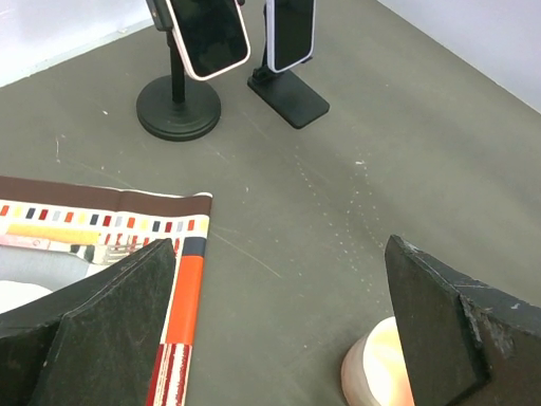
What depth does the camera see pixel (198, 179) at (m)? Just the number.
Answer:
0.515
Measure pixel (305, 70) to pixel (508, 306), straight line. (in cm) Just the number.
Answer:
60.5
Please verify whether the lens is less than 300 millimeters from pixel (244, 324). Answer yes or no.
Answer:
No
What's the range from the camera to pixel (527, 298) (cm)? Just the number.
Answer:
48.8
